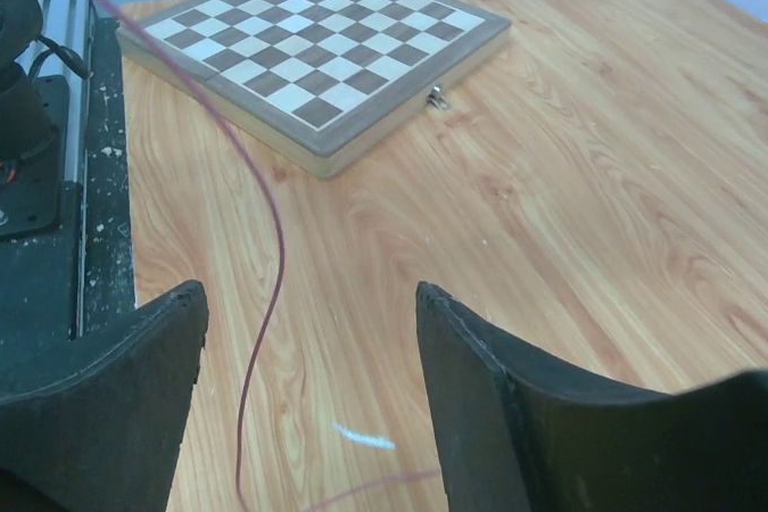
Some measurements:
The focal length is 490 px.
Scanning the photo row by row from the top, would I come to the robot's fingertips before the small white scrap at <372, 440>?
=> yes
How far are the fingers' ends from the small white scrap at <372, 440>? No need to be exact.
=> 6 inches
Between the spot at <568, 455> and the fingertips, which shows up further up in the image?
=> the fingertips
